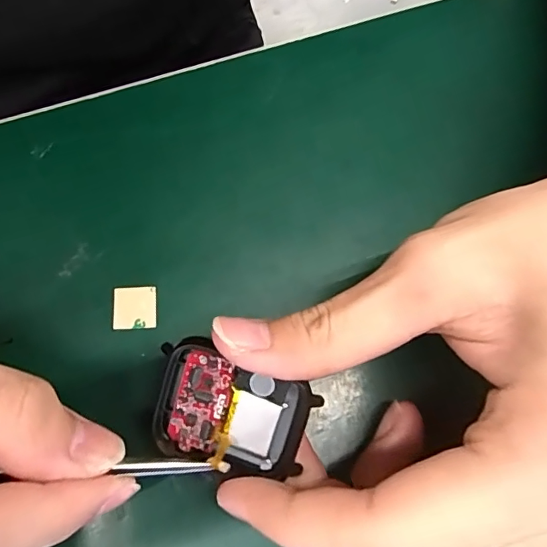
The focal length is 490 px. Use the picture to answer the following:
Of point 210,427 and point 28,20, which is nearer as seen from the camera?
point 210,427

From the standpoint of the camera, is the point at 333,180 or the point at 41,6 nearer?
the point at 333,180

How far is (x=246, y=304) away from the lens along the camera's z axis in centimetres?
18.1

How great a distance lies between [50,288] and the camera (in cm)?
17.5

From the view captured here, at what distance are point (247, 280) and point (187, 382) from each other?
48 millimetres

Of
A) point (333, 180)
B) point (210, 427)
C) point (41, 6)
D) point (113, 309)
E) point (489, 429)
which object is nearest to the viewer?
point (489, 429)

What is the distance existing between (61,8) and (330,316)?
297 millimetres

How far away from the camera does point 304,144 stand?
8.26 inches

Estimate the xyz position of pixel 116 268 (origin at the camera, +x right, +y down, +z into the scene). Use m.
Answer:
(-0.060, -0.002, 0.182)

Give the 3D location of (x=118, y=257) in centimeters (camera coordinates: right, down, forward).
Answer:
(-6.0, -0.6, 18.3)

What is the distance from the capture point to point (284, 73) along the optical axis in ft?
0.71

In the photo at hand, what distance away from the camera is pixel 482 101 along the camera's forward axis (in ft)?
0.74

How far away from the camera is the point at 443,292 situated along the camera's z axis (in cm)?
13.6

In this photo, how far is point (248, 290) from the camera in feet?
0.60

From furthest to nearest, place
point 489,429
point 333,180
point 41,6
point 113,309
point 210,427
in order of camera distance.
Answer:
point 41,6, point 333,180, point 113,309, point 210,427, point 489,429

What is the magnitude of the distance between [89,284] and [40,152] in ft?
0.21

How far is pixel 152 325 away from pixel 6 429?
6.6cm

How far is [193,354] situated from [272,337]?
0.088ft

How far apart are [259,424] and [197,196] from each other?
91mm

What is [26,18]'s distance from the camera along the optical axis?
299 mm

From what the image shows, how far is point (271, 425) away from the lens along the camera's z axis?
0.15m

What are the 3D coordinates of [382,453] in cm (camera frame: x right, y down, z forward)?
(3.2, 5.3, 16.1)

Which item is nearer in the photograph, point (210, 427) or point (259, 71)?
point (210, 427)
